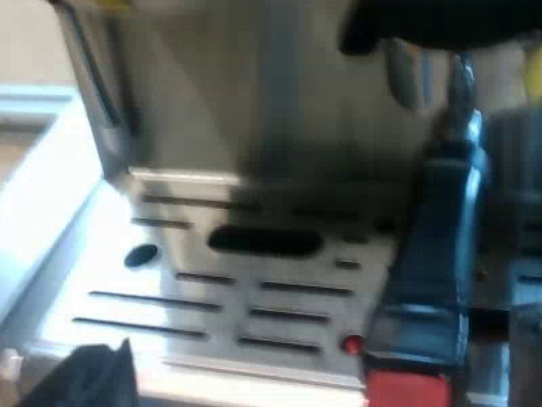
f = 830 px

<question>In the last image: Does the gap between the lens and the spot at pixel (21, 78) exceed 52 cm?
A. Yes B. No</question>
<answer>A. Yes</answer>
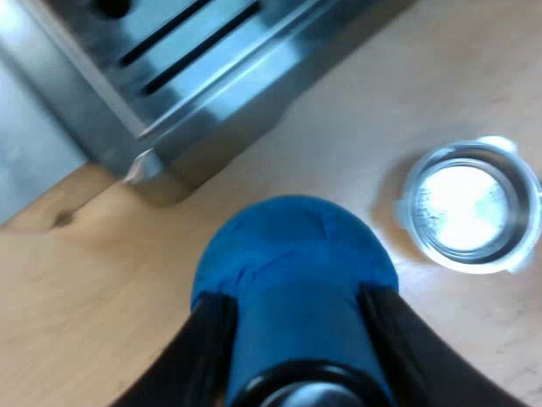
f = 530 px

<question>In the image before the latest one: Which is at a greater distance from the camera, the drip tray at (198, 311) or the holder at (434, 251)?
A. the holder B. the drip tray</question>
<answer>B. the drip tray</answer>
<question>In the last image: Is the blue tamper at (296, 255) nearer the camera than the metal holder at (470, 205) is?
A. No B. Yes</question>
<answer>B. Yes</answer>
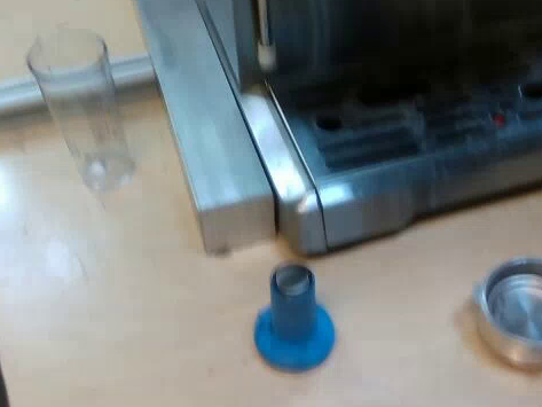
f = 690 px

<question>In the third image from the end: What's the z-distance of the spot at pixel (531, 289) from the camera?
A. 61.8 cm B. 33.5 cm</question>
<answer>B. 33.5 cm</answer>
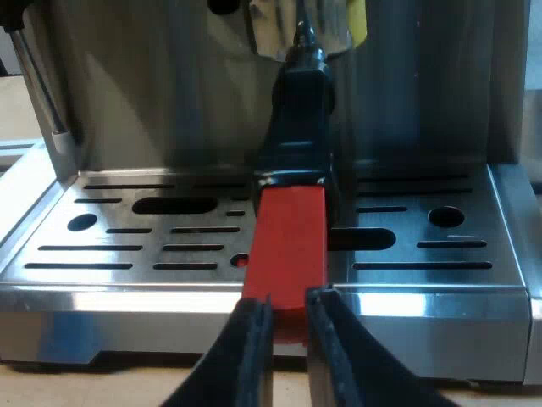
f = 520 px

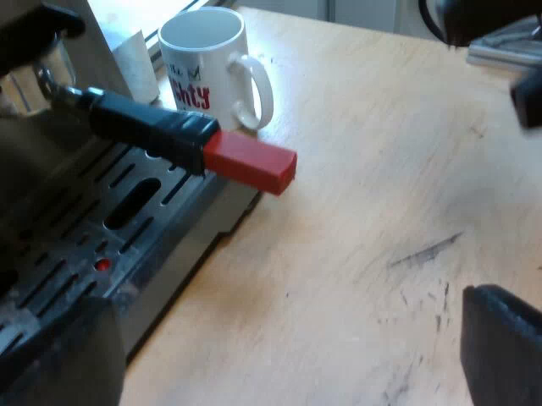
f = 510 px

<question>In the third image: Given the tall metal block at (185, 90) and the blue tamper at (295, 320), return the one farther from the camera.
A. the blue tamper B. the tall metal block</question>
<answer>B. the tall metal block</answer>
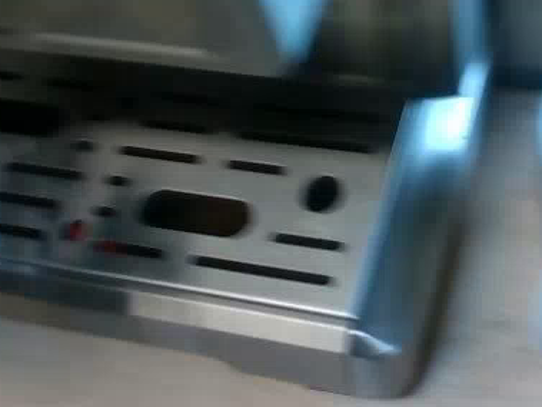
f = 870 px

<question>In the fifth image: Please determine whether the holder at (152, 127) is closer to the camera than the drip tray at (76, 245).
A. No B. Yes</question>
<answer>B. Yes</answer>
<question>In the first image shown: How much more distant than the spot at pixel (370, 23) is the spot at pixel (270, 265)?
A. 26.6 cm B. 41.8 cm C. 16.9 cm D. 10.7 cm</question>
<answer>D. 10.7 cm</answer>
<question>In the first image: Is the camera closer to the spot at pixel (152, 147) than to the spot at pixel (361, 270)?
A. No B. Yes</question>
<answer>A. No</answer>
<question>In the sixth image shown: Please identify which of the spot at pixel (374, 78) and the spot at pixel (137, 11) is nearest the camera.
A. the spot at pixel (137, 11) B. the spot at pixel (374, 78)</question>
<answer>A. the spot at pixel (137, 11)</answer>
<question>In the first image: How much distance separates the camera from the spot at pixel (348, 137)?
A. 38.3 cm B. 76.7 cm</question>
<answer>A. 38.3 cm</answer>
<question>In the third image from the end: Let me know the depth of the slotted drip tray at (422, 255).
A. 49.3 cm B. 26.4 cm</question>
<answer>B. 26.4 cm</answer>
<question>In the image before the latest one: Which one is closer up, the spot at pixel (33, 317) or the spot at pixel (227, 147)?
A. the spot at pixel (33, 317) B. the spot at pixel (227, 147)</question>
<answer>B. the spot at pixel (227, 147)</answer>
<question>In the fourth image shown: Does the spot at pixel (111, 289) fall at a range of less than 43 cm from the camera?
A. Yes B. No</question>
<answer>A. Yes</answer>
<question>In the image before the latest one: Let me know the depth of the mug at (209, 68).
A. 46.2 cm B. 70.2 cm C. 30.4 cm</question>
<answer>A. 46.2 cm</answer>
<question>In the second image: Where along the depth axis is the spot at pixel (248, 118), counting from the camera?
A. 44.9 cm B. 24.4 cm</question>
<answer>B. 24.4 cm</answer>
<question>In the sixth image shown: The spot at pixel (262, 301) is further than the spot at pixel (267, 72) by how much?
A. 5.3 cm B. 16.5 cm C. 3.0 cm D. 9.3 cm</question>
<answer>B. 16.5 cm</answer>
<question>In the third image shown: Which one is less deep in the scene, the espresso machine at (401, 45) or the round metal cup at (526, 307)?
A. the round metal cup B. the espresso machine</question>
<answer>A. the round metal cup</answer>
